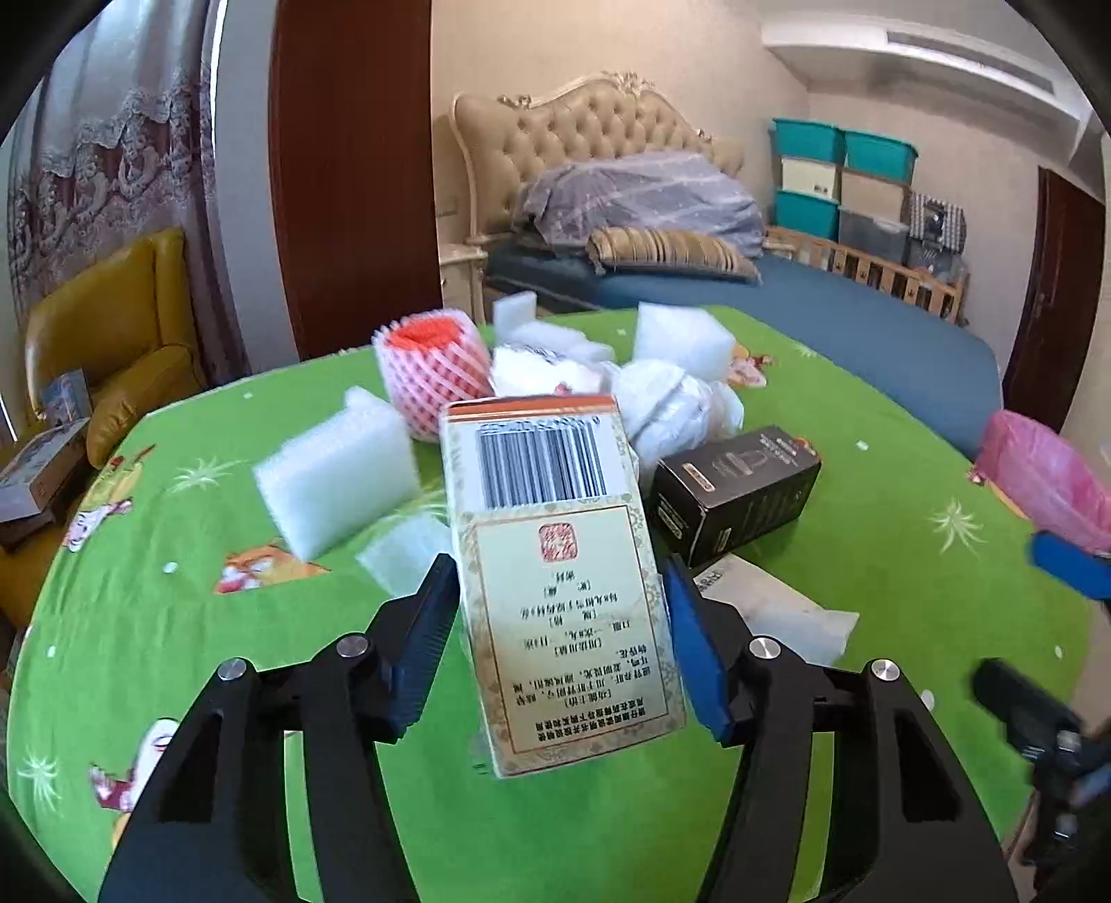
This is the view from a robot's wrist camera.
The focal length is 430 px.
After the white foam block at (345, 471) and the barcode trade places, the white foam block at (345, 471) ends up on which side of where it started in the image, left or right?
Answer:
right
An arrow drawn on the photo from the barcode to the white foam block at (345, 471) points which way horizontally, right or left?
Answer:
left
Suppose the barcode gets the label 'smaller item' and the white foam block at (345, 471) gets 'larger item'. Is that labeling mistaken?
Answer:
no
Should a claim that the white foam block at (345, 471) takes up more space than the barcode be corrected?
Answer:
no
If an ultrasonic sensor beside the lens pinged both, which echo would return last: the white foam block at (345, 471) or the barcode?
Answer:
the white foam block
